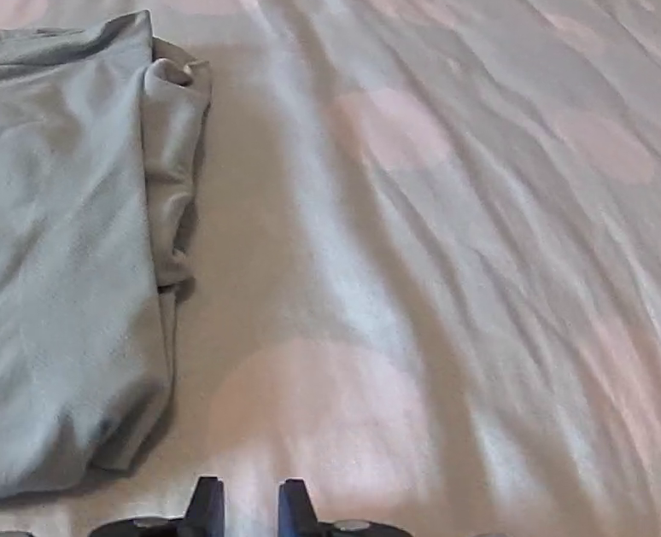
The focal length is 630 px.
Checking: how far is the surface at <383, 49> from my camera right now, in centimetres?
39.6

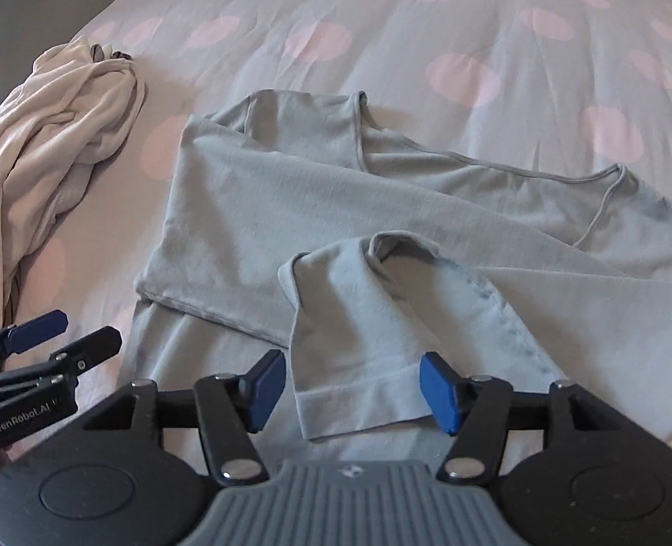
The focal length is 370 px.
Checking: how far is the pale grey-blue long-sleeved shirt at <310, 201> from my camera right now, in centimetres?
25.7

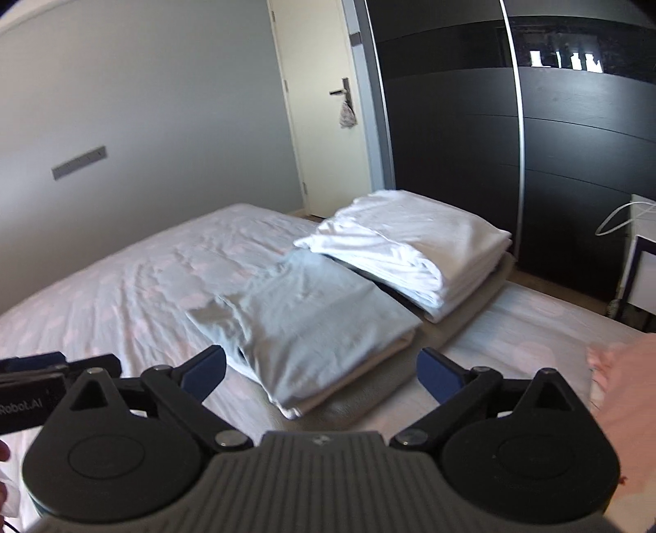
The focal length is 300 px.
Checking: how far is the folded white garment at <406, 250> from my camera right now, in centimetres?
44.0

